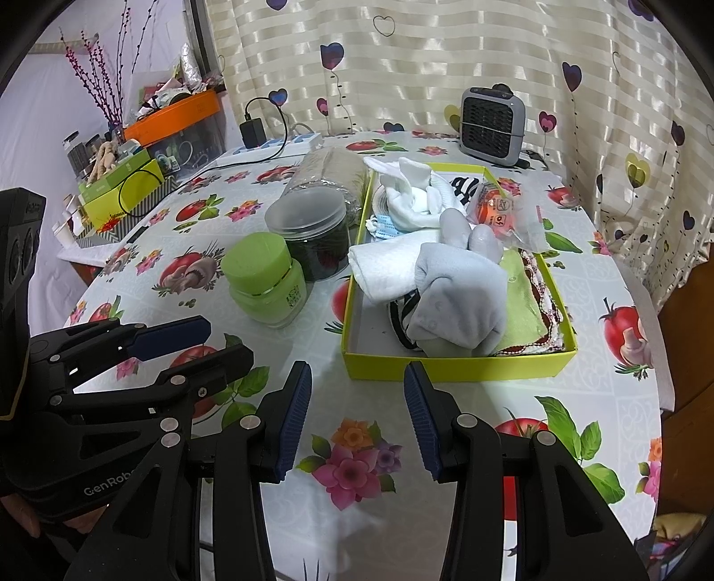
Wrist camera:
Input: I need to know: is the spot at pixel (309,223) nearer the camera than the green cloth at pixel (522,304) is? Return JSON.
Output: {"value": false}
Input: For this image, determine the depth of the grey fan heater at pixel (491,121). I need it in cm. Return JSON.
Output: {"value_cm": 34.3}
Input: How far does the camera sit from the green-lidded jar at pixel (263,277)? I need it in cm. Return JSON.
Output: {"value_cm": 17.6}
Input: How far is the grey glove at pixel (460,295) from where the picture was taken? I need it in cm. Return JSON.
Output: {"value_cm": 13.6}
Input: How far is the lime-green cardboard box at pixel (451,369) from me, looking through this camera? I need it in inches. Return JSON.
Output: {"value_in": 6.0}
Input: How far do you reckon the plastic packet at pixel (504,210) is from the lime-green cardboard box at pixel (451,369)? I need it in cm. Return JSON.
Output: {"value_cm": 14.8}
